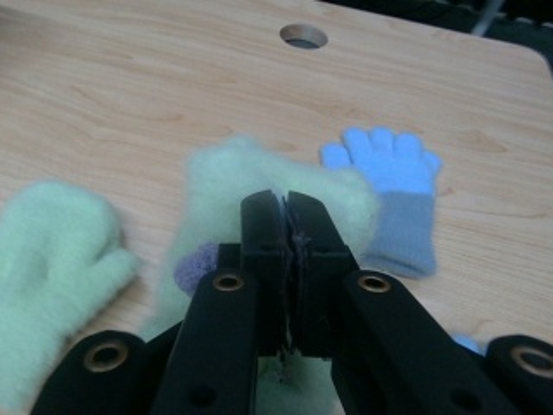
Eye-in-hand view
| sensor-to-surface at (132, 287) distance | 7.9 in |
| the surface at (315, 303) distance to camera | 3.1 in |
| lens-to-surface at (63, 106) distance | 10.9 in |
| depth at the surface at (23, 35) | 12.8 in |
